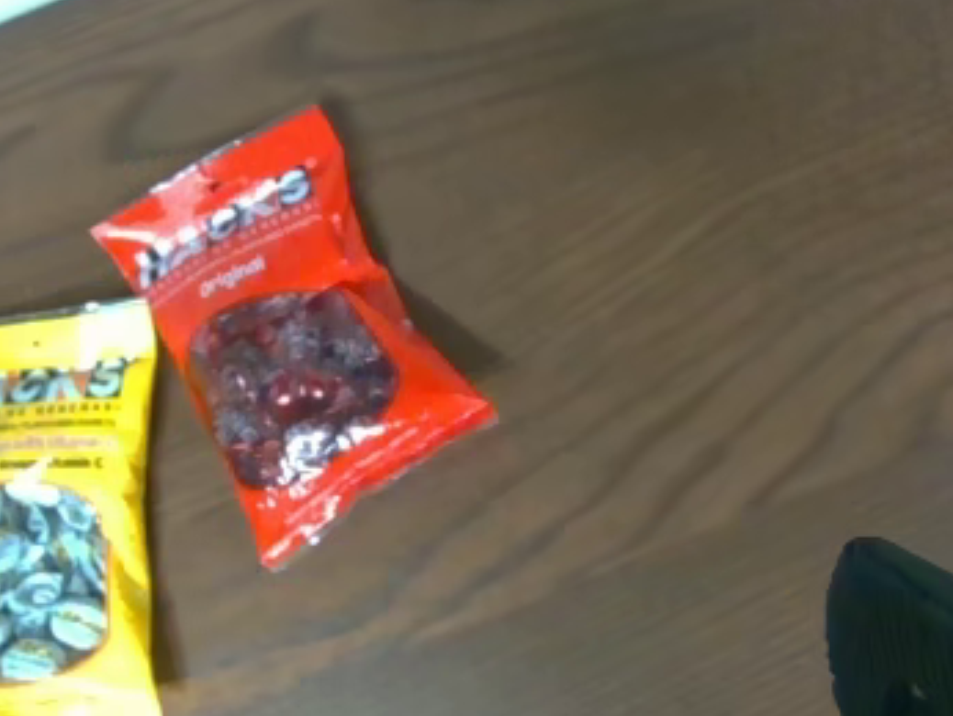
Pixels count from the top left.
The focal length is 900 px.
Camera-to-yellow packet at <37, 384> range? 38.2 centimeters
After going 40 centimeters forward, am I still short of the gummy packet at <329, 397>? no
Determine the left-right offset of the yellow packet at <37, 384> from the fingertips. left 14.8 centimeters
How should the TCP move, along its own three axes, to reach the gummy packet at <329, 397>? left 2.2 centimeters; down 11.5 centimeters; forward 23.1 centimeters
